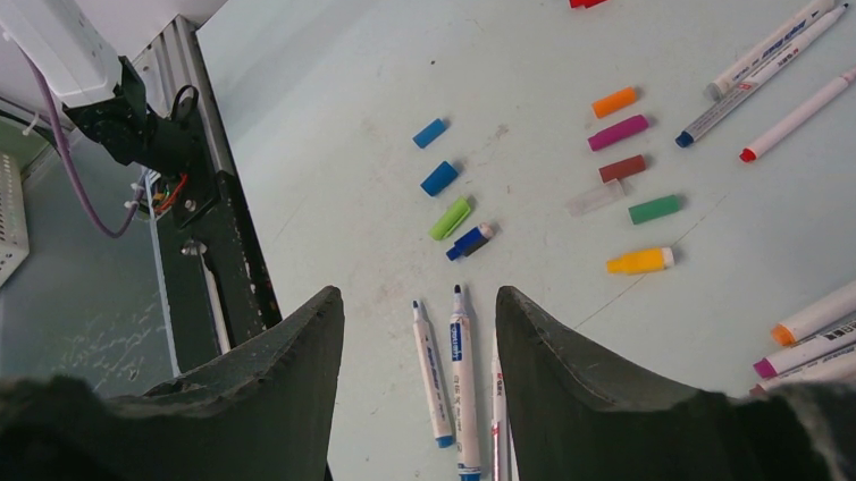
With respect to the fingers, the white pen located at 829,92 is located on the right.
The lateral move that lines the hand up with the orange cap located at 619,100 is 14.9 cm to the right.
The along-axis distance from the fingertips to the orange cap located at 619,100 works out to 23.0 cm.
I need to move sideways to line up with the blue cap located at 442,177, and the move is 1.9 cm to the right.
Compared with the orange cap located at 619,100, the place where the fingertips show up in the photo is lower.
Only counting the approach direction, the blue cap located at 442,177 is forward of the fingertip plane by 22.2 cm.
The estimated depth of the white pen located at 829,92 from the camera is 30.0 cm.
